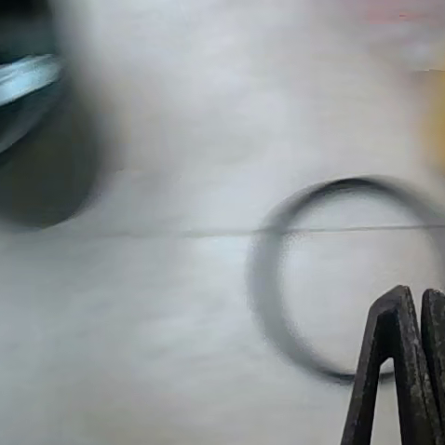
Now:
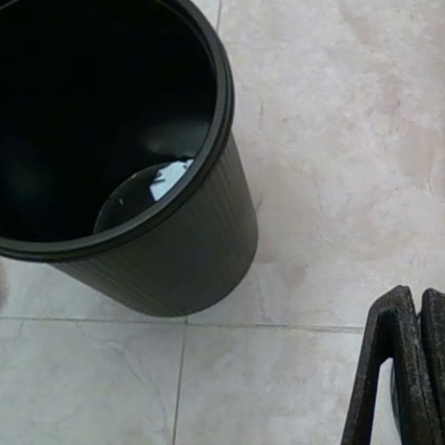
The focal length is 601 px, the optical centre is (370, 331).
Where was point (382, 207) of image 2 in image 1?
[237, 109]
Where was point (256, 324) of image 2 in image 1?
[122, 232]
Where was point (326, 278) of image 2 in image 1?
[187, 184]
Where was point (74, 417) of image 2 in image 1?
out of view
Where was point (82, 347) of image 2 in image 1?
out of view
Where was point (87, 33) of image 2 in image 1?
out of view
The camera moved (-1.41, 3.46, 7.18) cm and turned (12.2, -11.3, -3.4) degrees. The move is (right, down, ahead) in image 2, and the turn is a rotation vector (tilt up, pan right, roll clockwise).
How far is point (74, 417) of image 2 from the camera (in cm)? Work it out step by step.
Match in image 1: out of view, so can't triangulate
Estimated depth ≈ 66.5 cm
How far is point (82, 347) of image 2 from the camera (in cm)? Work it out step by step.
Match in image 1: out of view, so can't triangulate
Estimated depth ≈ 68.3 cm
